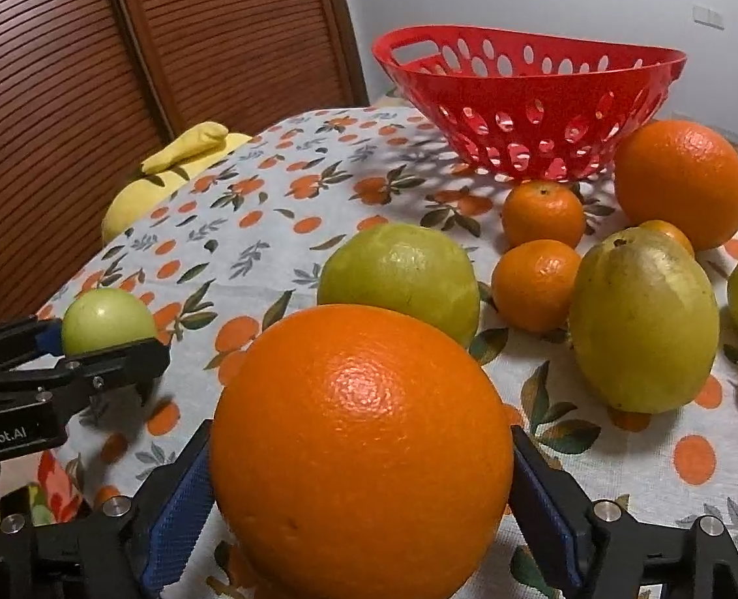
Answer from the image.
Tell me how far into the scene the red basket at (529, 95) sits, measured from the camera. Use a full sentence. The picture puts the red basket at (529, 95) at a depth of 18.1 centimeters.
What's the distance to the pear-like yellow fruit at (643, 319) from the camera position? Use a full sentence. Relative to the camera, the pear-like yellow fruit at (643, 319) sits at a depth of 10.0 centimeters.
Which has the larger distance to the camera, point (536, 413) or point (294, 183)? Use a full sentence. When point (536, 413) and point (294, 183) are compared by camera distance, the farther is point (294, 183).
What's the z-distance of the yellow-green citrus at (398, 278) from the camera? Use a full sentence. Along the camera's viewing axis, the yellow-green citrus at (398, 278) is 12.8 centimeters out.
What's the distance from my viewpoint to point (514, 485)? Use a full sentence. Point (514, 485) appears at a camera distance of 9.2 centimeters.
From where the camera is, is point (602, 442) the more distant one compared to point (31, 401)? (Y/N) Y
